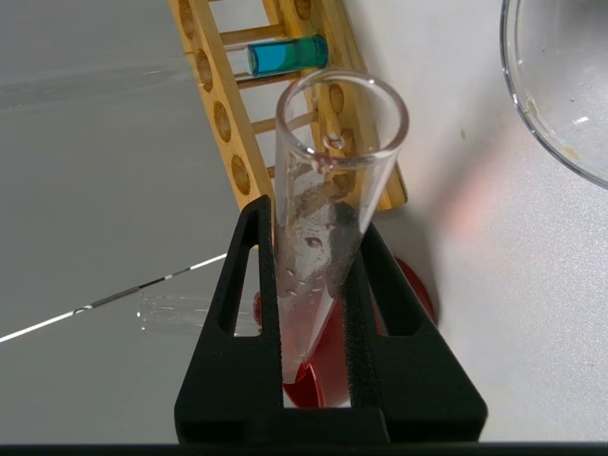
Input: Give me the range from the camera to the surface at <221, 336>.
A: 151 mm
B: 82 mm
C: 44 mm
D: 280 mm
Output: B
Input: Judge whether the surface at <309, 40> lies more than 400 mm away from the camera.
A: No
B: Yes
Output: A
Input: What's the distance from my viewpoint to the surface at <476, 252>?
A: 213 mm
B: 144 mm
C: 314 mm
D: 465 mm
Output: A
Input: I'm trying to figure out how much farther back the surface at <456, 330> is than the surface at <607, 184>. Any idea?
A: 211 mm
B: 132 mm
Output: B
Input: Measure the surface at <85, 187> to the surface at <309, 40>, straight line.
A: 155 mm
B: 92 mm
C: 260 mm
D: 55 mm
Output: C
